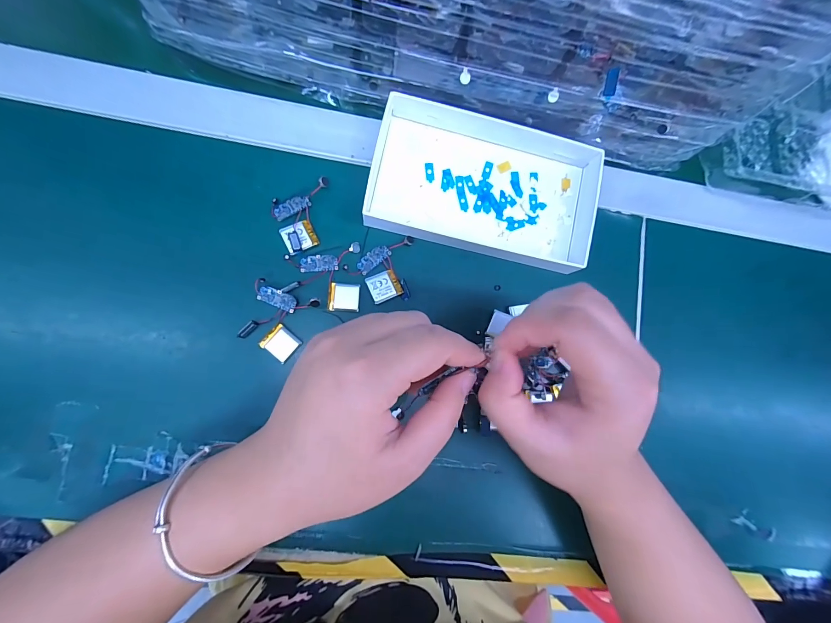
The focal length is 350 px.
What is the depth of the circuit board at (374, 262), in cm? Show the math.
Edges: (358, 270), (389, 247)
Actual size ≈ 3.0 cm
Apparent size = √((389 - 358)² + (270 - 247)²) = 39 px
Depth = focal length × actual size / apparent size = 350 × 3.0 / 39 = 26.9 cm
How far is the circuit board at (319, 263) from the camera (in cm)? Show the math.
Edges: (299, 264), (338, 262)
Actual size ≈ 3.0 cm
Apparent size = √((338 - 299)² + (264 - 262)²) = 39 px
Depth = focal length × actual size / apparent size = 350 × 3.0 / 39 = 26.9 cm
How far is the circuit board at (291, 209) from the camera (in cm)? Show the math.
Edges: (272, 215), (310, 198)
Actual size ≈ 3.1 cm
Apparent size = √((310 - 272)² + (215 - 198)²) = 42 px
Depth = focal length × actual size / apparent size = 350 × 3.1 / 42 = 25.8 cm
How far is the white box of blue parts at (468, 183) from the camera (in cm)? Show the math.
Edges: (372, 157), (596, 211)
Actual size ≈ 18.2 cm
Apparent size = √((596 - 372)² + (211 - 157)²) = 230 px
Depth = focal length × actual size / apparent size = 350 × 18.2 / 230 = 27.7 cm
